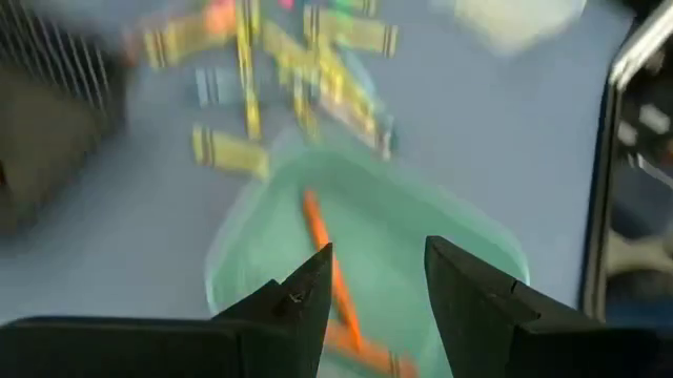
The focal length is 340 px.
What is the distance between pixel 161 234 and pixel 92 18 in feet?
0.476

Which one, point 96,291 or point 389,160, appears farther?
point 389,160

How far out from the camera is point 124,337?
0.036 metres

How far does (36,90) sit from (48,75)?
1.2cm

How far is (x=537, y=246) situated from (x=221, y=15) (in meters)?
0.297

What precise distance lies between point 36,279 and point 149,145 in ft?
0.286

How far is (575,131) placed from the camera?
335mm

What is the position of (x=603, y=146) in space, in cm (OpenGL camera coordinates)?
(26.2, 4.6, -33.5)

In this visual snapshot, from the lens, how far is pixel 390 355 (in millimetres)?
204

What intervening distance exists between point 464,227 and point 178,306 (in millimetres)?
164

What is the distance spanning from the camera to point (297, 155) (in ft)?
0.745

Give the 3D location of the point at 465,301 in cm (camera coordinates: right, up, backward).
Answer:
(2.7, -2.4, -7.3)

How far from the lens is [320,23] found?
263 millimetres

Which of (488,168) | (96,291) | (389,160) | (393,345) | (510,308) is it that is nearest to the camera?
(510,308)

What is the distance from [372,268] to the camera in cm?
22.0

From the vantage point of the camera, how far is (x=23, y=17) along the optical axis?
156mm

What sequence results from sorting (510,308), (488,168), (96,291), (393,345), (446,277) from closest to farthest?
(510,308) < (446,277) < (96,291) < (393,345) < (488,168)

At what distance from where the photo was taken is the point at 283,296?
0.066 m

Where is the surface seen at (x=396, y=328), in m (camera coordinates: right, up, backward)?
(0.036, -0.086, -0.214)

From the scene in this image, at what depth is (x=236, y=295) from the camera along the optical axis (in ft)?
0.623

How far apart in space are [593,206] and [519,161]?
0.085 metres

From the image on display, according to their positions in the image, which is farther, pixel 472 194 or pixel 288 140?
pixel 472 194

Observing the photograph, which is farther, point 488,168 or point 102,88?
point 488,168
